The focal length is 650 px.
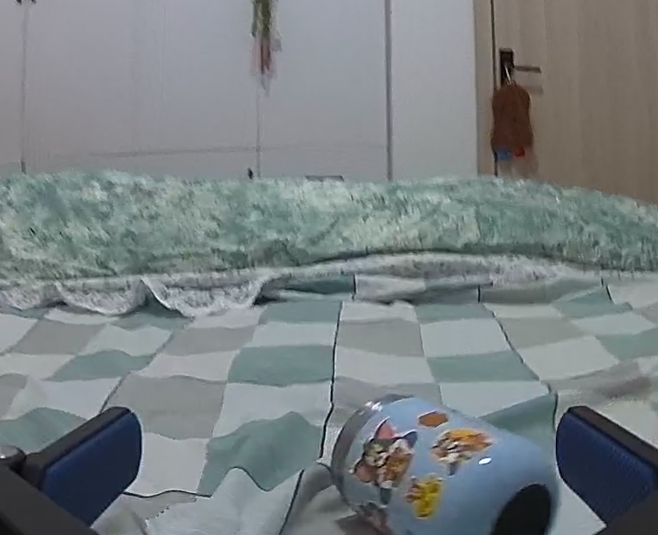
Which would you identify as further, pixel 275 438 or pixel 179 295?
pixel 179 295

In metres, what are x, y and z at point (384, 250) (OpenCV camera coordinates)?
(0.083, -0.025, 0.979)

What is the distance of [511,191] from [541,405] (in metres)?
0.661

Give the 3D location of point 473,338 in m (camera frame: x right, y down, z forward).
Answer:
(0.169, 0.083, 0.749)

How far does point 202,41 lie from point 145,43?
204mm

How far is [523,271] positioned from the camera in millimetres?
952

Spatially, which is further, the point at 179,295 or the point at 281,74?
the point at 281,74

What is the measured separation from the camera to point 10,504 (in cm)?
7.9

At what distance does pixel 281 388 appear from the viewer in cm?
59.2

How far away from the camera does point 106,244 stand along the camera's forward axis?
41.50 inches

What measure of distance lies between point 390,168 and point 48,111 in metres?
1.220

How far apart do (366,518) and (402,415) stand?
2.46 inches

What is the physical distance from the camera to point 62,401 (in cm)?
54.0

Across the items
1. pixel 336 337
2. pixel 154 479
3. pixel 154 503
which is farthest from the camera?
pixel 336 337

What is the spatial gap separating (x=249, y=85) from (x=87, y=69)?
581mm

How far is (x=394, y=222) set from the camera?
1011 mm

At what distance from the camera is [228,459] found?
44.2 cm

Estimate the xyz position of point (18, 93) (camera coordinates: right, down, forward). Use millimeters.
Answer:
(-1119, -616, 2100)

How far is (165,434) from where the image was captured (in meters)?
0.494

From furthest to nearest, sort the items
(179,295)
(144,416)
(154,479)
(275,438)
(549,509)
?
(179,295)
(144,416)
(275,438)
(154,479)
(549,509)

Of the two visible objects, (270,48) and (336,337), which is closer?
(336,337)

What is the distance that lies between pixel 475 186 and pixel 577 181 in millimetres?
1245

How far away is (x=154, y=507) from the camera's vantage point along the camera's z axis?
37.6 cm
